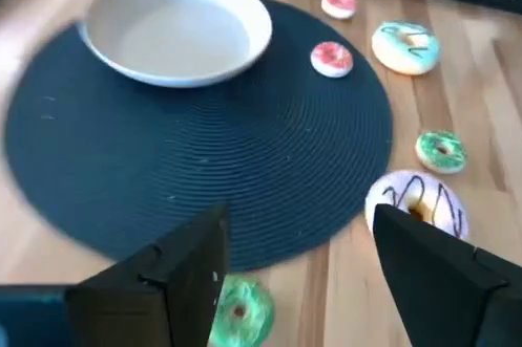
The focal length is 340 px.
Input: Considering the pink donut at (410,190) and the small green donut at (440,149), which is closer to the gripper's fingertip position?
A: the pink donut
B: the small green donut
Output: A
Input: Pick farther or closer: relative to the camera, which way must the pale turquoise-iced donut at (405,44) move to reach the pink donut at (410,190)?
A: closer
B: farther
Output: A
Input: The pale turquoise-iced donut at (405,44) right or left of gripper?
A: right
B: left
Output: A
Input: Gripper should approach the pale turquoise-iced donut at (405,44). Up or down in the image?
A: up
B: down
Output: A
